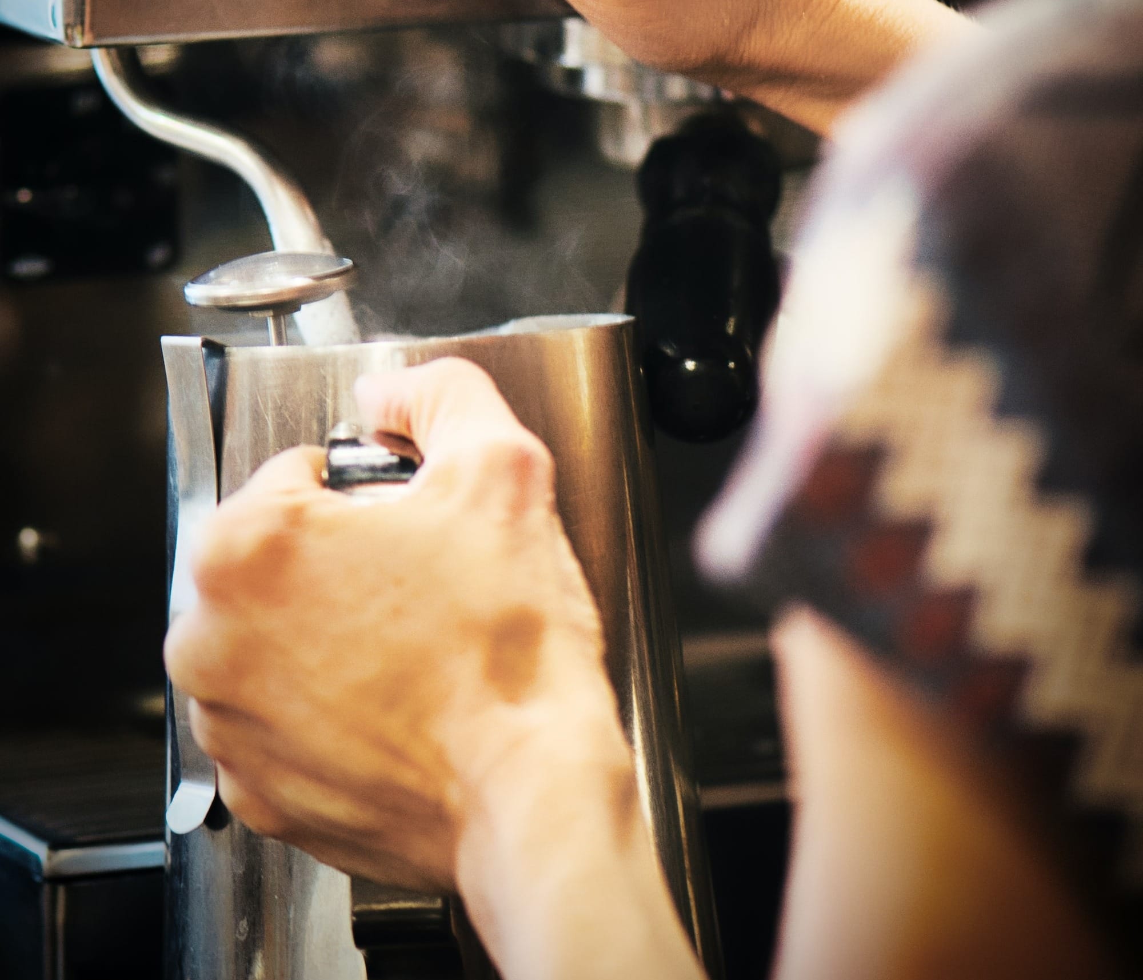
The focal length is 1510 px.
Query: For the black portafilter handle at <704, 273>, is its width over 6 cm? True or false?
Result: False
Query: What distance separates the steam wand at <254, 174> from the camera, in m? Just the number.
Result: 0.396
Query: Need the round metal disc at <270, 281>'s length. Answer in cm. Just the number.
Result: 3.8
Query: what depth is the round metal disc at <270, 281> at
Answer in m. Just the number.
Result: 0.334
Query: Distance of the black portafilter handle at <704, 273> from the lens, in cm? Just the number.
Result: 37.9
